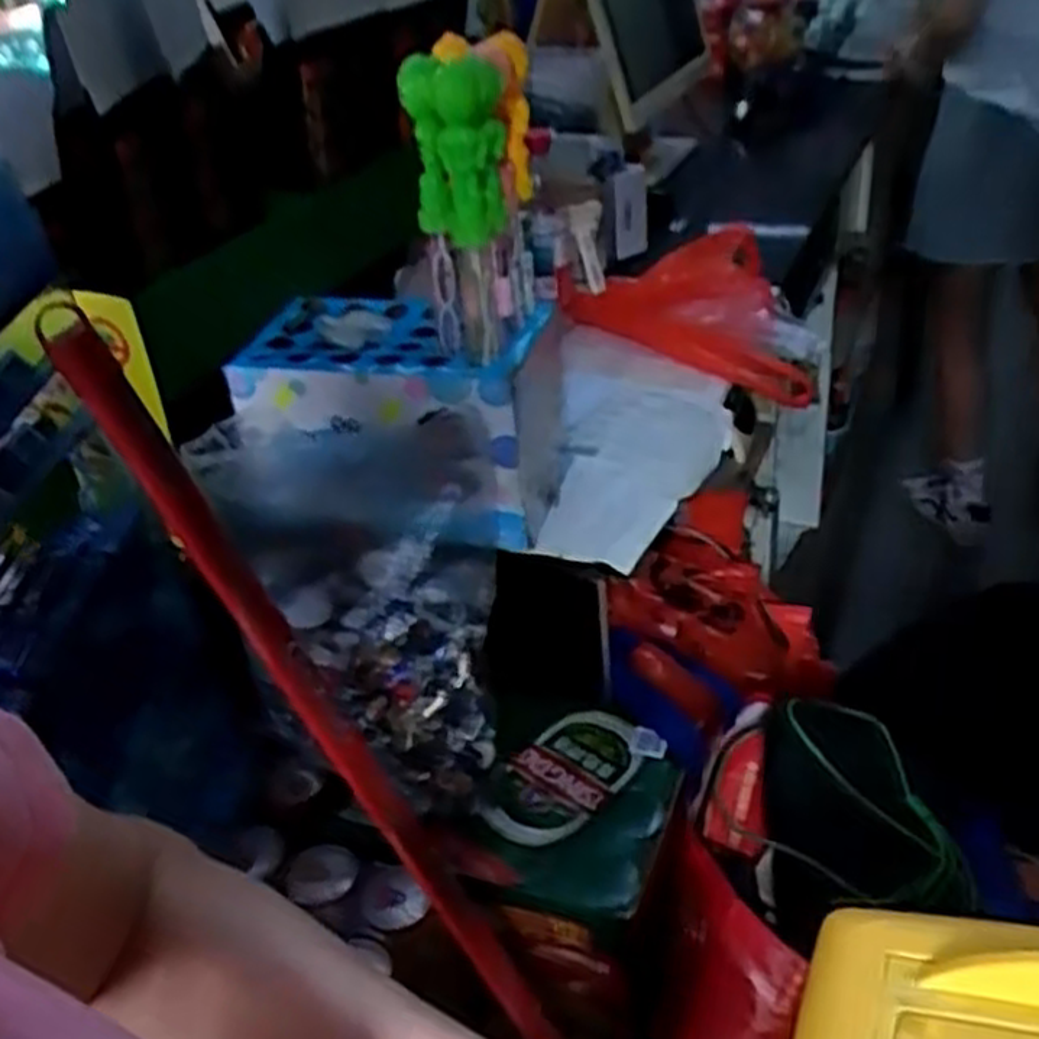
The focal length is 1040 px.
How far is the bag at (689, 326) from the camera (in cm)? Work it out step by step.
Edges: (557, 279), (817, 384)
Actual size: about 29.0 cm
Size in pixels = sqrt((817 - 557)^2 + (384 - 279)^2) = 280 px
Distance from the camera = focal length * actual size / size in pixels = 1040 * 29.0 / 280 = 107.7 cm
